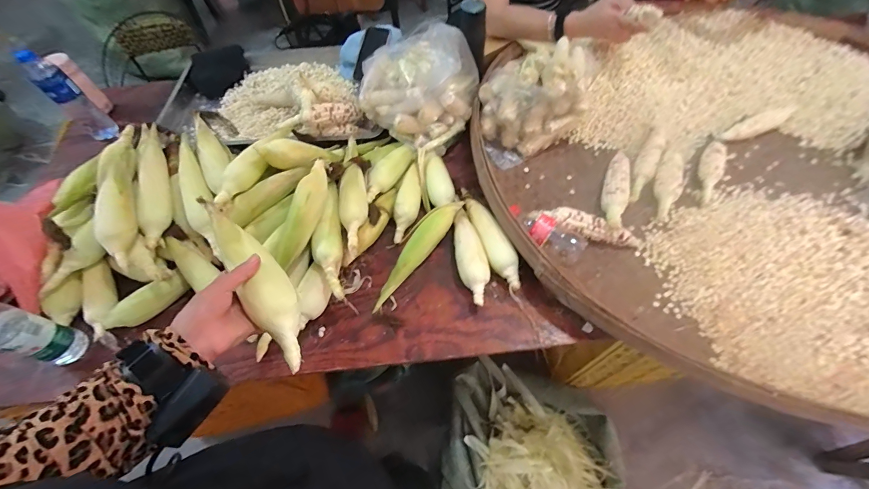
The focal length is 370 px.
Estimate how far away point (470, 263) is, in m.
0.730
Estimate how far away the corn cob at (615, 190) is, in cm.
80.3
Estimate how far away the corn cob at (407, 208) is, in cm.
81.7
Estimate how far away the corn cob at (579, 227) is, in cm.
75.8
